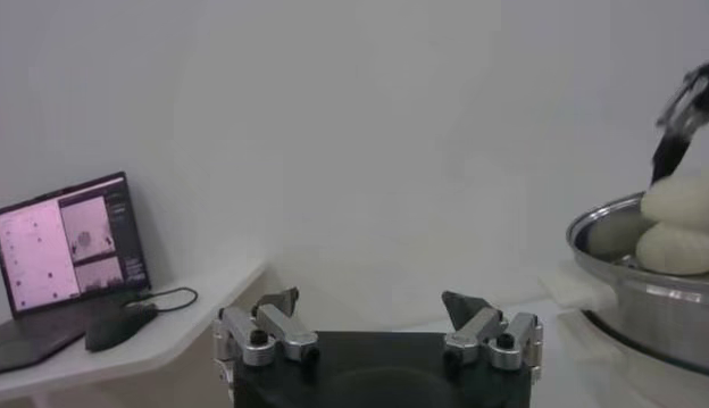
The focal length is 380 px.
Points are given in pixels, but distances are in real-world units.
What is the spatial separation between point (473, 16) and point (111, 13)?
0.70 metres

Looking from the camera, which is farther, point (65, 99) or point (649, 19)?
point (65, 99)

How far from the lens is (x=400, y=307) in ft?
2.43

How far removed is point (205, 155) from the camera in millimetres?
757

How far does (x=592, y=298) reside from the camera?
32.5 cm

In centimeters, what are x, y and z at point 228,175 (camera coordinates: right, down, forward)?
(-25.3, -5.7, 75.5)

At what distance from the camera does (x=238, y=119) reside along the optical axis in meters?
0.74

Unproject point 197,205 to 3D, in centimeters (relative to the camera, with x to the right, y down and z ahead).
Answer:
(-32.6, 0.2, 77.4)

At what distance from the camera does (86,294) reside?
0.79 metres

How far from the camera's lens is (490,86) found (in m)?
0.66

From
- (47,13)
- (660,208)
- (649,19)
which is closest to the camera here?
(660,208)

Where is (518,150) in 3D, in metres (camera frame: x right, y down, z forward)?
(0.296, -0.096, 0.669)

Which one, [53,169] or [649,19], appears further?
[53,169]

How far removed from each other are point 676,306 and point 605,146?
1.515 feet

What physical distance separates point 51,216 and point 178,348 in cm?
56.3

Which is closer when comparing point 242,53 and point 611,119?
point 611,119

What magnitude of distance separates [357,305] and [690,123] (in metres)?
0.59

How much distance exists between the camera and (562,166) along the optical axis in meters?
0.66

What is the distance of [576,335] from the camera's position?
372mm

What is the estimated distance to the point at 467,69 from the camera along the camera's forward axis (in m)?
0.66

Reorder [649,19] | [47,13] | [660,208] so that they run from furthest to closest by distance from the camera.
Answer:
1. [47,13]
2. [649,19]
3. [660,208]

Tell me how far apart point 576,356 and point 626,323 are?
0.202 ft

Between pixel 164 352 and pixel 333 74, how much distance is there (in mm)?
523
